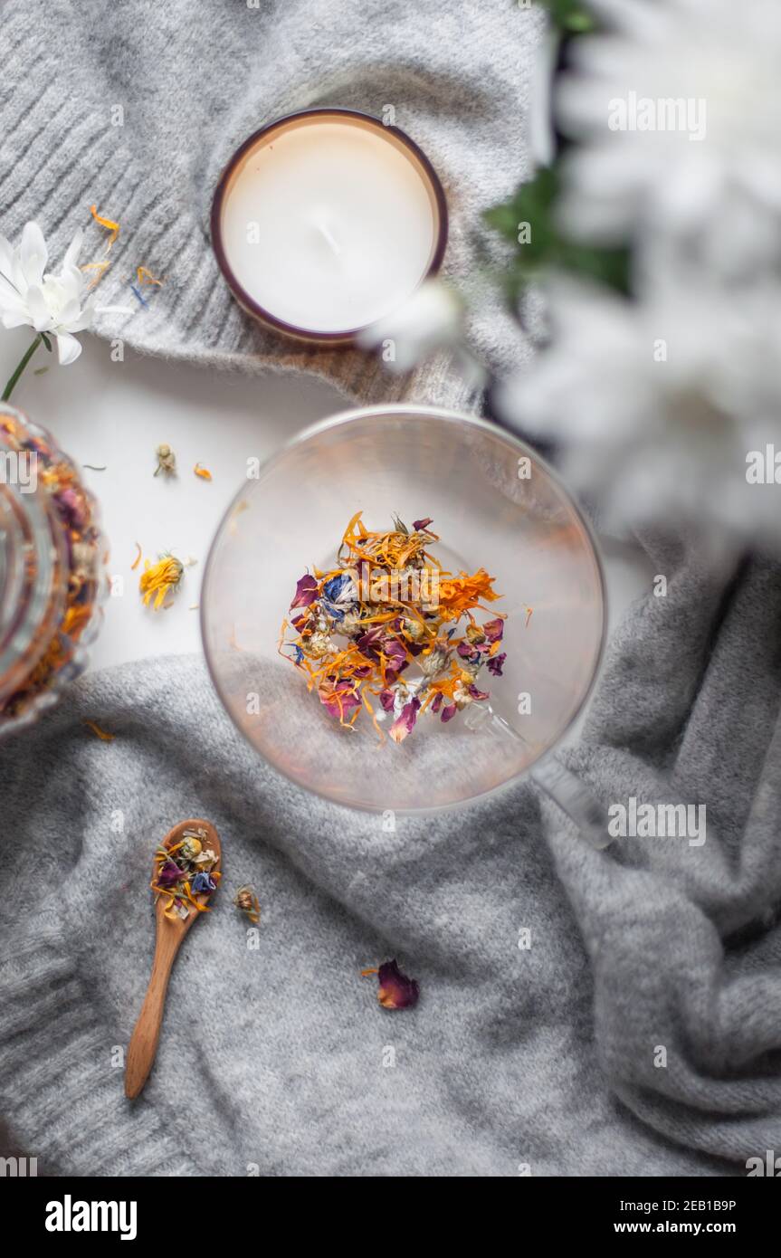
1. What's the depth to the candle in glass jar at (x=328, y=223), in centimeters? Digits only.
47.9
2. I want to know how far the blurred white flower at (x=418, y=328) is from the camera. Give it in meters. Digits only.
0.479
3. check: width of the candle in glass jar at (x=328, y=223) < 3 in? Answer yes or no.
yes
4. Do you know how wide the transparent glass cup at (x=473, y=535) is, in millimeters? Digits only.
115
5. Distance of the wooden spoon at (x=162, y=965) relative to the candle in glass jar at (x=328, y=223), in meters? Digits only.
0.219
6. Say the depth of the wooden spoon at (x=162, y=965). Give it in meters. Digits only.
0.490
